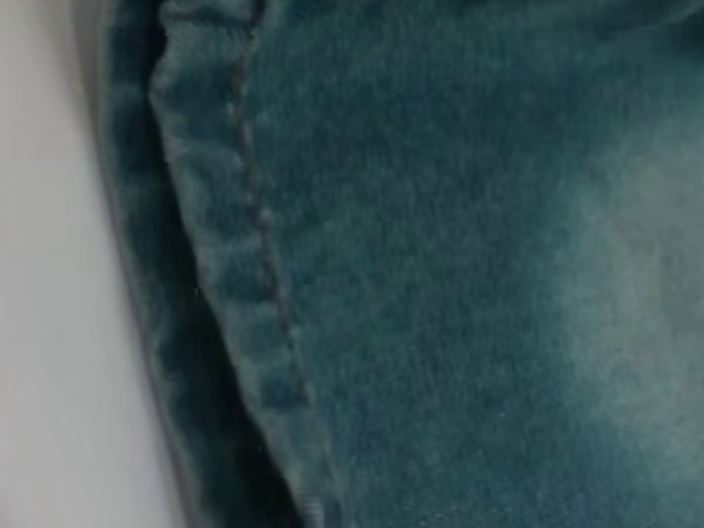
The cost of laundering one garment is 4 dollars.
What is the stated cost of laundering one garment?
The stated cost of laundering one garment is 4 dollars.
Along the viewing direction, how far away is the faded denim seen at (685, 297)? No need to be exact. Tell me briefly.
The depth is 26 cm.
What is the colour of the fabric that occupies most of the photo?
The fabric is a dark teal-blue with a paler faded area.
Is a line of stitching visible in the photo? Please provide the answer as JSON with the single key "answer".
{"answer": "yes"}
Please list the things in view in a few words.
Stitched denim fabric, pale surface
